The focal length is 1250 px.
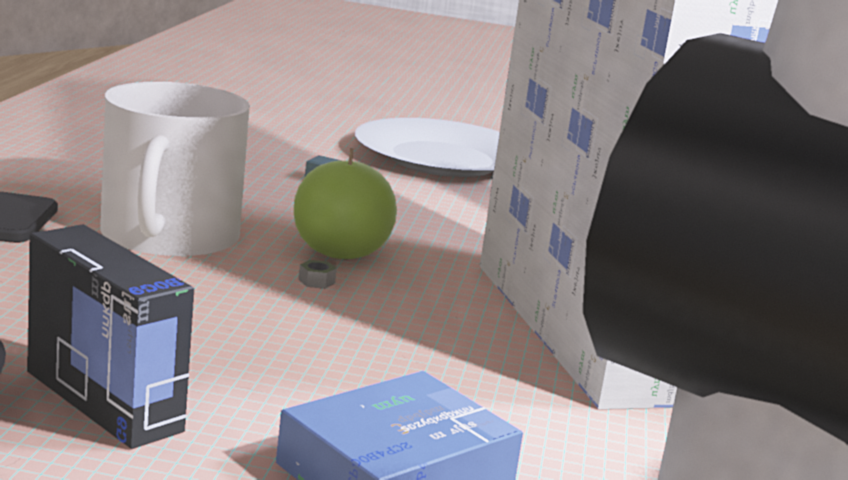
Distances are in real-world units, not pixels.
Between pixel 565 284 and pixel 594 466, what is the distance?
12.7cm

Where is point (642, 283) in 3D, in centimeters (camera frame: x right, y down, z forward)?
(5.7, 1.1, 32.7)

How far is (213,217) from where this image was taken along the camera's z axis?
771mm

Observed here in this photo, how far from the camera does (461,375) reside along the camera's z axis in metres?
0.658

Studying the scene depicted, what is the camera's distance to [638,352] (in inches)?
13.57

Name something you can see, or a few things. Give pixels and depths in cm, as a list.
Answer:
- box (109,333): 54.3 cm
- nut (317,274): 74.3 cm

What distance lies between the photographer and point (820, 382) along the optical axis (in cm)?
30.7

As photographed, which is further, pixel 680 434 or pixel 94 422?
pixel 94 422

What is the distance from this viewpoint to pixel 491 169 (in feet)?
3.201

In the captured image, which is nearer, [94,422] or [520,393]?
[94,422]

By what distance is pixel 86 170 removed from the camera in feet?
2.954

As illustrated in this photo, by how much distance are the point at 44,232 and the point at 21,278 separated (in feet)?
0.454

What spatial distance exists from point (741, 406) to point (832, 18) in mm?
103

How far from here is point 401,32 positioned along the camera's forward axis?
155.8 centimetres

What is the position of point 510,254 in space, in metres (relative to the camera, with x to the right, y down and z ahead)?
(0.052, 0.009, 0.760)

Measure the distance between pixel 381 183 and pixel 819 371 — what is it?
1.621 ft

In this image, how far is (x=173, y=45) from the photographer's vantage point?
4.354 ft

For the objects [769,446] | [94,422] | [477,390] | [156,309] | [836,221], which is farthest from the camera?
[477,390]
